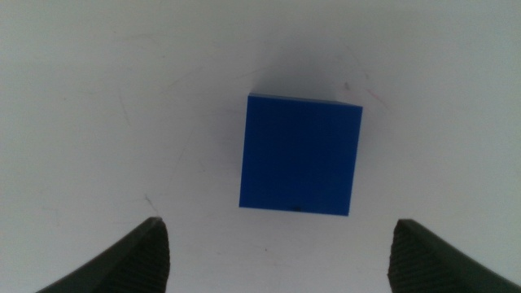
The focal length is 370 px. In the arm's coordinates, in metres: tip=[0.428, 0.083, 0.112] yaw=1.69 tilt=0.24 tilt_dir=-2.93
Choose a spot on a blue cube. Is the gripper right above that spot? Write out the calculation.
Blue cube: at (300, 155)
Spot straight below the gripper: (277, 201)
Gap right in the image ≈ 0.010 m
Gap up in the image ≈ 0.021 m
Image right, in the arm's axes = (cos(yaw), sin(yaw)) = (cos(1.69), sin(1.69)) = (-0.119, 0.993)
Image up, in the arm's axes = (-sin(yaw), cos(yaw)) = (-0.993, -0.119)
Move = gap right × image right + gap up × image up = 0.010 × (-0.119, 0.993) + 0.021 × (-0.993, -0.119) = (-0.022, 0.007) m
New position = tip + move = (0.428, 0.083) + (-0.022, 0.007) = (0.406, 0.090) m
Distance to move = √((-0.022)² + 0.007²) = 0.023 m
Lined up (within 0.02 m)? 0.023 ≥ 0.02, so no
